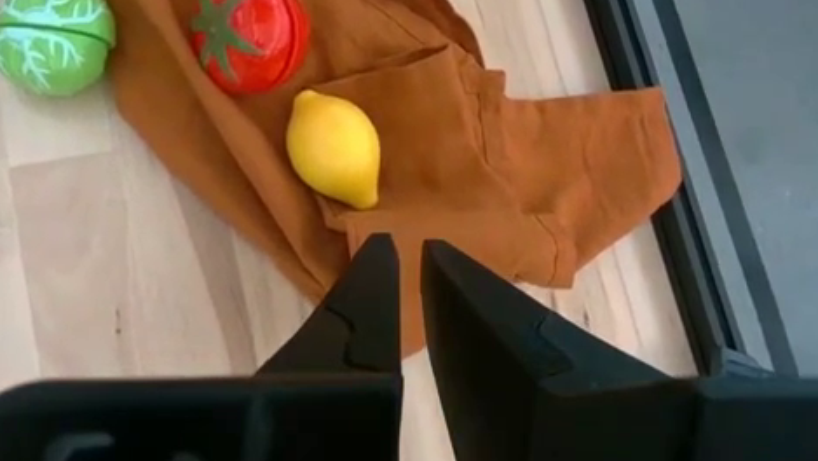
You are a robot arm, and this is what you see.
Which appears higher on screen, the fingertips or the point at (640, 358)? The fingertips.
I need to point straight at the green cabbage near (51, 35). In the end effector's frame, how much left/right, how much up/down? Left by 13.5 centimeters, then up by 2.3 centimeters.
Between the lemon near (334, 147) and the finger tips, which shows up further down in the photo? The finger tips.
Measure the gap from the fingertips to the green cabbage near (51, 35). Approx. 19.8 centimeters.
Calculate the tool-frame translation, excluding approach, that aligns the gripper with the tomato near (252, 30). Left by 5.3 centimeters, then up by 2.3 centimeters.
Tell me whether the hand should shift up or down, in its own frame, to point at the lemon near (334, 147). Down.
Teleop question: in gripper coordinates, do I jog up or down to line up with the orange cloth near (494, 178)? Down.
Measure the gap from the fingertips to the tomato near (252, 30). Approx. 16.4 centimeters.
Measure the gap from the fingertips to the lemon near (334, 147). Approx. 15.3 centimeters.
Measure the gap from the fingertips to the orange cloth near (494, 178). Approx. 19.9 centimeters.
